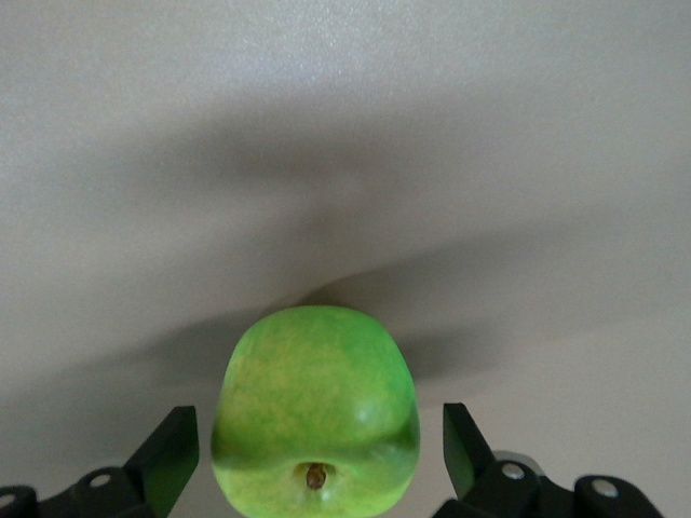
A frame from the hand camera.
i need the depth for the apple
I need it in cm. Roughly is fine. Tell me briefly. The distance from the camera to the apple is 14 cm.
